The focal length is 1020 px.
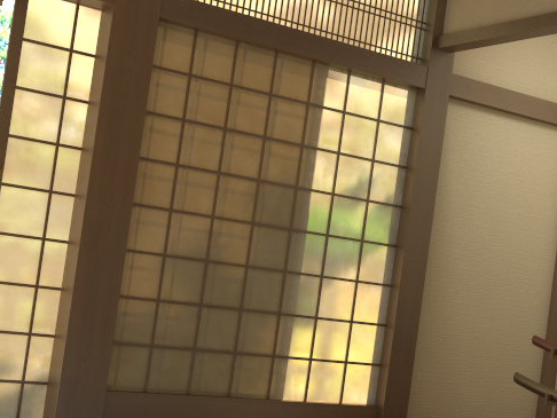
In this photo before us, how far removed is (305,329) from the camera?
6.03 metres

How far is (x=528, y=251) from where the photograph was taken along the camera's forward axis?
6866 mm

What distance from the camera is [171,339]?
561 centimetres

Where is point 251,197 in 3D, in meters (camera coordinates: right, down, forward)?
(-0.15, -0.06, 5.85)

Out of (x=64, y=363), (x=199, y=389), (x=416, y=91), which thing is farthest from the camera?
(x=416, y=91)

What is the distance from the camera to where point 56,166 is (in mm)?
5408

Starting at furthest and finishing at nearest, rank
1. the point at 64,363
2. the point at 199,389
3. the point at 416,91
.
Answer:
the point at 416,91 > the point at 199,389 > the point at 64,363

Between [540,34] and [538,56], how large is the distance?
4.08 ft

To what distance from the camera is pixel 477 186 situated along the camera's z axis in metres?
6.64

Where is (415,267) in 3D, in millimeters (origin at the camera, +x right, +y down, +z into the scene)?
(856, 365, 6307)

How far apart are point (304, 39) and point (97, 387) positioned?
2.27 m

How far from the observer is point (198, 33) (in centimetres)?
567

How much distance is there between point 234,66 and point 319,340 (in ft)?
5.55

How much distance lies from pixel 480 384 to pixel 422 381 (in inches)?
19.3

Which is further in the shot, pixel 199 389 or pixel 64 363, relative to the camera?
pixel 199 389

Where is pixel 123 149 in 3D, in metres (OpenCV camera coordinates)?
(-0.81, -0.31, 5.37)

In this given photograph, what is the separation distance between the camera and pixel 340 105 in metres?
6.13

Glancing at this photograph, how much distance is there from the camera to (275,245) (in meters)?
5.93

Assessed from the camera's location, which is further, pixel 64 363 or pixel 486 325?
pixel 486 325

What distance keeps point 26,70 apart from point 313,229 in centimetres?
186

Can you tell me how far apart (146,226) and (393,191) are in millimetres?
1650

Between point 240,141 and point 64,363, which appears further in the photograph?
point 240,141

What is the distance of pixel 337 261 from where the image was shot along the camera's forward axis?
613 cm
